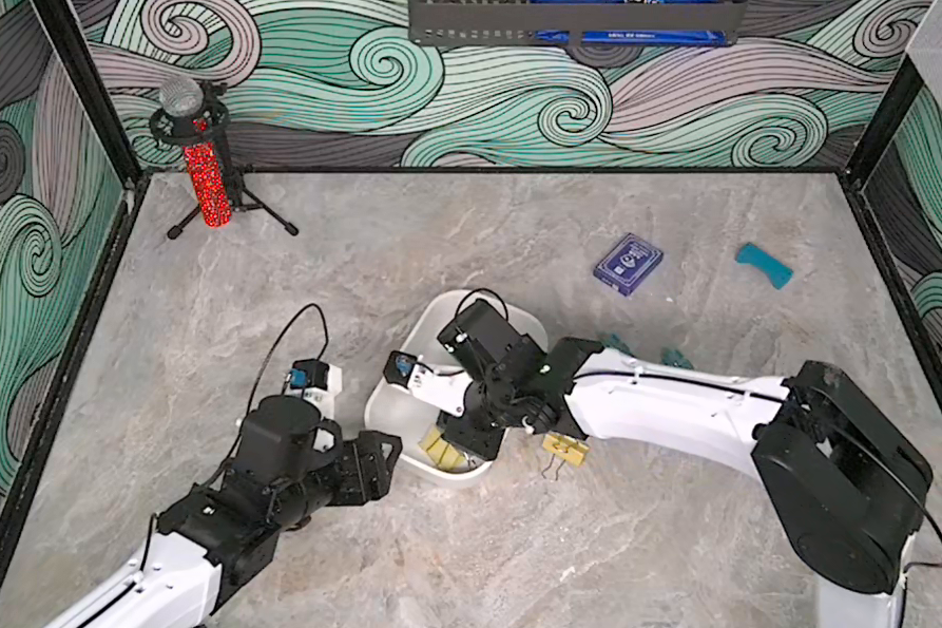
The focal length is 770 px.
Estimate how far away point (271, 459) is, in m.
0.641
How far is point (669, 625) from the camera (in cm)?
80.8
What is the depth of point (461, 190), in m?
1.215
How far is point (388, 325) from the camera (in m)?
1.053
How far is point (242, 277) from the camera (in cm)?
110.6
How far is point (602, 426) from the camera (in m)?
0.628
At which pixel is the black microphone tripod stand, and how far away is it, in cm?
(207, 127), 95.5 cm
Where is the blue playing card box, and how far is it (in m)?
(625, 266), 1.090 m
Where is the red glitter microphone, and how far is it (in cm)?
(211, 194), 104.2 cm
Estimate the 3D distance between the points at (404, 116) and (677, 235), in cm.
45.7
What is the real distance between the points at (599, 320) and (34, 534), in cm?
73.6
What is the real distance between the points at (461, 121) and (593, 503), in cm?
60.5
